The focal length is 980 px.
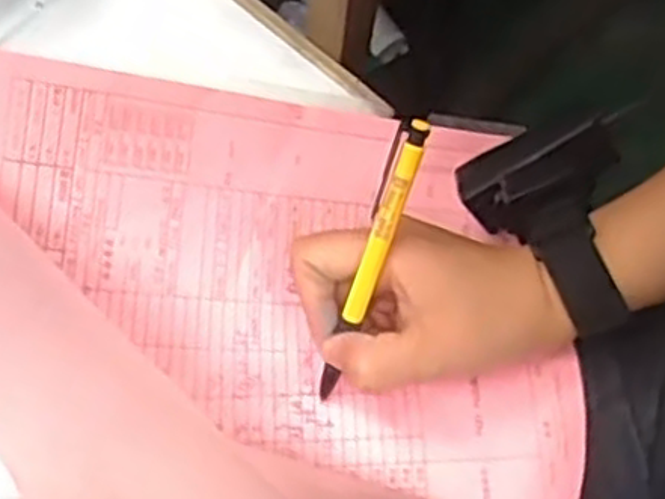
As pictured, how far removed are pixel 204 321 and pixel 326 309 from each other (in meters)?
0.07

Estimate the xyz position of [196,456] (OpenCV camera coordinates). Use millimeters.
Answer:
(-47, 71, 336)

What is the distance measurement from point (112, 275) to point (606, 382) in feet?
0.74

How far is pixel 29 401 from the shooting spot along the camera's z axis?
300 millimetres

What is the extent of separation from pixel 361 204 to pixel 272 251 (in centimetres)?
5.3

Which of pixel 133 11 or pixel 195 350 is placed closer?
pixel 195 350

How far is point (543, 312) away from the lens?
1.367 feet

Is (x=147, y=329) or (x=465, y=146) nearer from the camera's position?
(x=147, y=329)

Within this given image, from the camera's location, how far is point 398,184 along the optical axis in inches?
14.92

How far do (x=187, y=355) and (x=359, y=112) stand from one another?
149 millimetres

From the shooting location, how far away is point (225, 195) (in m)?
0.46

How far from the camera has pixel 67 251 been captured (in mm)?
427

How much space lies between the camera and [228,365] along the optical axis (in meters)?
0.45

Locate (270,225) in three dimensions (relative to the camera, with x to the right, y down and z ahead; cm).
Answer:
(-3.0, -1.2, 47.1)

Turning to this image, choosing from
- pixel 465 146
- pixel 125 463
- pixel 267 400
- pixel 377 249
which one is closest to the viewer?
pixel 125 463

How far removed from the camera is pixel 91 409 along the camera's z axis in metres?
0.32

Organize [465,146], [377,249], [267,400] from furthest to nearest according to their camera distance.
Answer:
[465,146] > [267,400] > [377,249]

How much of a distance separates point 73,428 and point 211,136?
7.46 inches

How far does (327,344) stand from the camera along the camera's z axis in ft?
1.36

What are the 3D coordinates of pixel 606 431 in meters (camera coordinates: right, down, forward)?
(0.121, 0.080, 0.441)

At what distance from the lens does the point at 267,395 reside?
44.4 cm

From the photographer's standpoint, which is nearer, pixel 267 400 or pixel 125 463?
pixel 125 463

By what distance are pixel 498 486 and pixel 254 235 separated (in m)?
0.16
